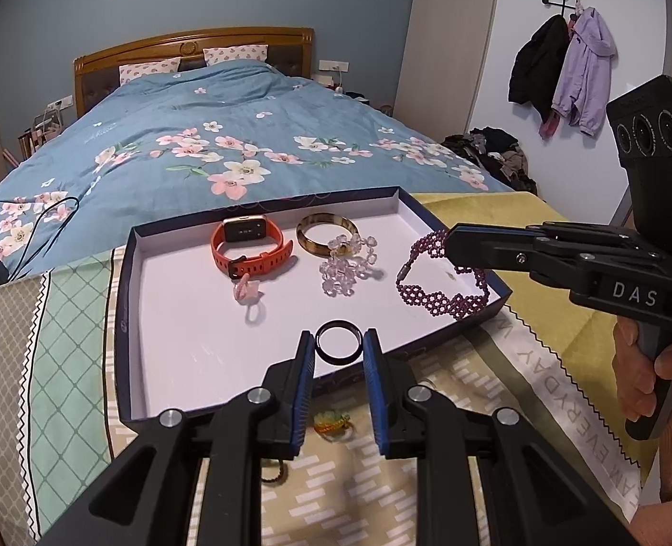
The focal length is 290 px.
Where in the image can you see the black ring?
[338,344]

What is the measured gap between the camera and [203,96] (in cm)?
113.8

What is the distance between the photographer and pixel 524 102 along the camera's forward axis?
3.962 feet

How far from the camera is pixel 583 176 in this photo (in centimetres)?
107.4

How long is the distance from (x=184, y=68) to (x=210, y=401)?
82.88 inches

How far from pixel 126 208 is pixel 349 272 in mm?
383

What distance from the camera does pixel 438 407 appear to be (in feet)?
0.24

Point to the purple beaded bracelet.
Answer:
(440, 290)

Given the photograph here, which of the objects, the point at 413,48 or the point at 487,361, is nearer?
the point at 487,361

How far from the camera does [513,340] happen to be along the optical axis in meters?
0.22

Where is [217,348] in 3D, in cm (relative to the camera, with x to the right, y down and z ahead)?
(-8.2, 5.3, 18.8)

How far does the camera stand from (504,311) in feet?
0.81

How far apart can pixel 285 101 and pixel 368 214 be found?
42.87 inches

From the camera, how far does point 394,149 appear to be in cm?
80.4

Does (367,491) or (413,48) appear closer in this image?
(367,491)

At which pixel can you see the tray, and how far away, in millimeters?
[127,290], 184 millimeters

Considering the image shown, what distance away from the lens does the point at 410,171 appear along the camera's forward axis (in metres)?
0.67

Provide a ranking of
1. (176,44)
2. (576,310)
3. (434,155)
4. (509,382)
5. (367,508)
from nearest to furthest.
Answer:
(367,508)
(509,382)
(576,310)
(434,155)
(176,44)

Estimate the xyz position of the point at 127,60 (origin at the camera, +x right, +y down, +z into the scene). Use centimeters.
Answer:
(-140.0, -139.5, 118.2)

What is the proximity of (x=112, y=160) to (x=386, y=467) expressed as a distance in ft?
2.54
